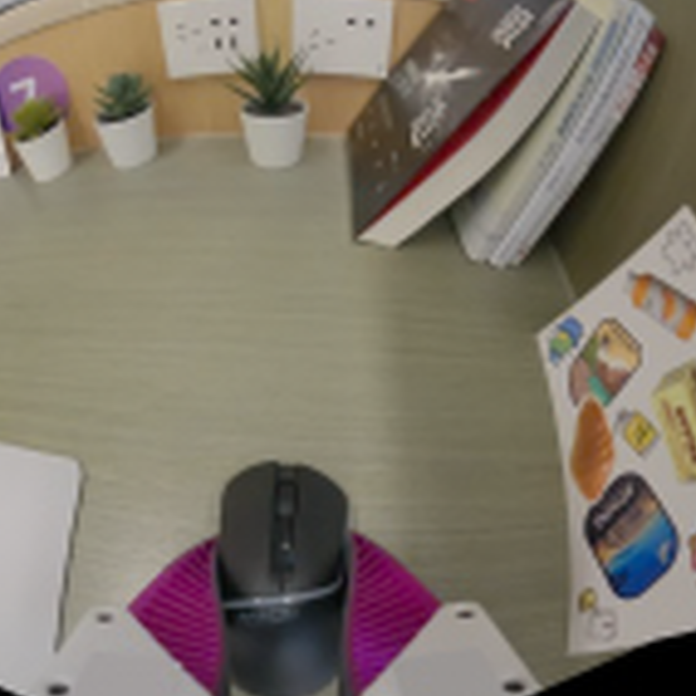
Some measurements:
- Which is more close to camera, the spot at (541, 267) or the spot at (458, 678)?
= spot at (458, 678)
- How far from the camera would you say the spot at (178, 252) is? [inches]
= 11.4
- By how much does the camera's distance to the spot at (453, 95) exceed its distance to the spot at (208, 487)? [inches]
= 1.4
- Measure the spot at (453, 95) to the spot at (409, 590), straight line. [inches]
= 10.6
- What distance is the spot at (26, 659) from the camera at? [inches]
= 4.9
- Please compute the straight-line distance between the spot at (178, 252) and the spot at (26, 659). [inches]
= 11.3
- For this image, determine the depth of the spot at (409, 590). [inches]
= 4.3
